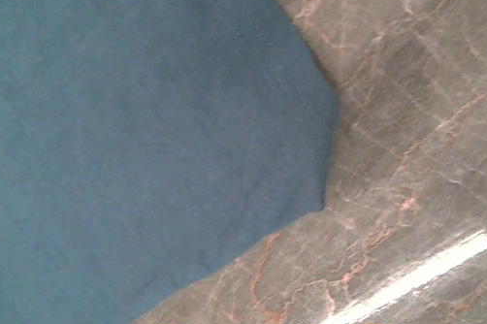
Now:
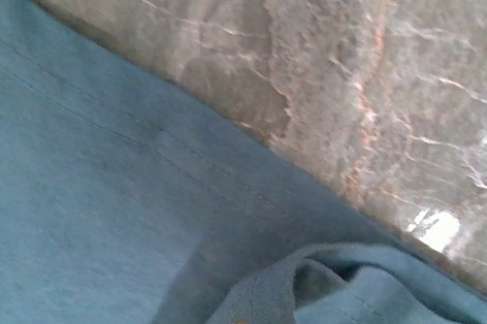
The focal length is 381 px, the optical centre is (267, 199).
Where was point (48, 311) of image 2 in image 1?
[82, 38]
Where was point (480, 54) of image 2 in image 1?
out of view
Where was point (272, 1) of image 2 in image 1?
out of view
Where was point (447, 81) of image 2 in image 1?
out of view
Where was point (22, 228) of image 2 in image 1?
out of view
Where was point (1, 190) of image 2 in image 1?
out of view
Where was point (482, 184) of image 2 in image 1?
[408, 10]
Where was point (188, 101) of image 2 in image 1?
out of view
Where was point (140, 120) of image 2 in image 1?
out of view
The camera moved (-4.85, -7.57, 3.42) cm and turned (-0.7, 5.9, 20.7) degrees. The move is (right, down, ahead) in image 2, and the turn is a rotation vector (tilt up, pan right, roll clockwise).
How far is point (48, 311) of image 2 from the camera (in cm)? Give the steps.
In image 1: (82, 38)
Lens distortion: small
With the camera's turn undone = (82, 38) rotated by (0.7, -5.9, -20.7) degrees = (-20, 110)
Shift in y = 110 - 311 = -201 px
Pixels from centre = 110 - 199 = -89 px
Depth = (focal length * move down - pixels from centre * move ahead) / shift = (381 * (-7.57) - (-89) * 3.42) / (-201) = (-2884.17 - (-304.38)) / (-201) = -2579.79 / (-201) = 12.8 cm
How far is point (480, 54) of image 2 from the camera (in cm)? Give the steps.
In image 1: out of view, so can't triangulate
Depth by eye ~ 8.9 cm
